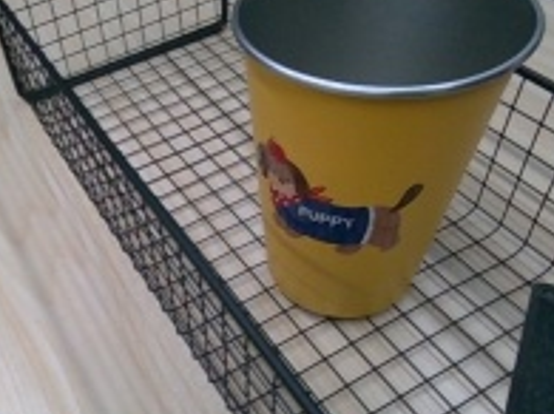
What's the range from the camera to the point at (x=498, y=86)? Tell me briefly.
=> 17.6 cm from the camera.
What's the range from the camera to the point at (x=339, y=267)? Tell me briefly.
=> 22.3 cm from the camera.
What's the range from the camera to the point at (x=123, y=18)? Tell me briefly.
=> 42.9 cm from the camera.
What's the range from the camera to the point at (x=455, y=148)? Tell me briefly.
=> 18.8 cm from the camera.
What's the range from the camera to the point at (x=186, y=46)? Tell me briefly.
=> 40.4 cm from the camera.
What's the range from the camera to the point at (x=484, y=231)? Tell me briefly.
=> 29.0 cm from the camera.
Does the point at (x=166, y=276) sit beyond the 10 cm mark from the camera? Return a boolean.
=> true
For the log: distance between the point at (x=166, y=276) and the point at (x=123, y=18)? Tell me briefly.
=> My estimate is 24.0 cm.
